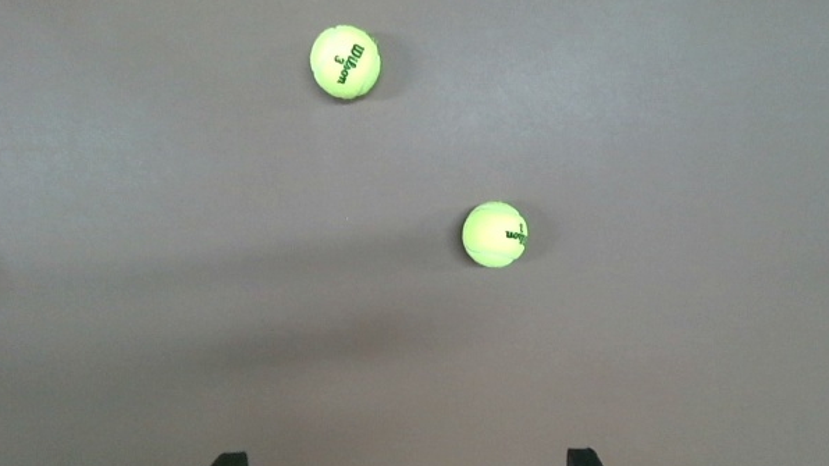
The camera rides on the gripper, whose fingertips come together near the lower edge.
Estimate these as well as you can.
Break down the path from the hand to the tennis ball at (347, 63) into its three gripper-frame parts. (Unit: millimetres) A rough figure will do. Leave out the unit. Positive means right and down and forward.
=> -78, -208, +372
